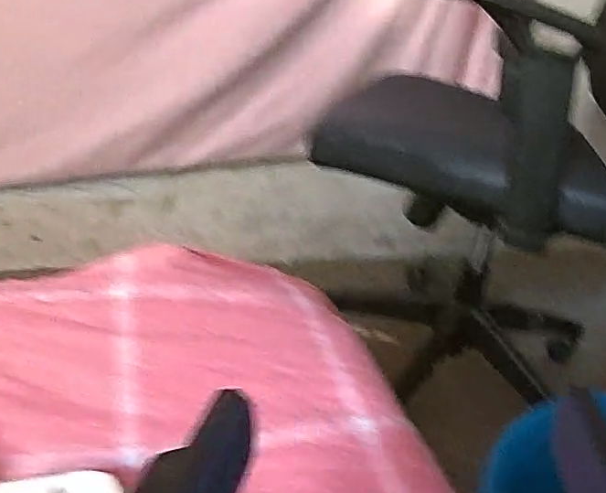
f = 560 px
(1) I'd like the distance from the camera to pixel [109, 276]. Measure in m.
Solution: 0.305
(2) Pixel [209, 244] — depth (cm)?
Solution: 127.1
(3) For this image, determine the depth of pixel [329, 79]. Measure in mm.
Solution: 1085
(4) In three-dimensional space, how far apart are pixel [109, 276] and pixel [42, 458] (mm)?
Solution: 120
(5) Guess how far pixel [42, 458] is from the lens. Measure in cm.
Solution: 20.9
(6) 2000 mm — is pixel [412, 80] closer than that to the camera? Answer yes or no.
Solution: yes
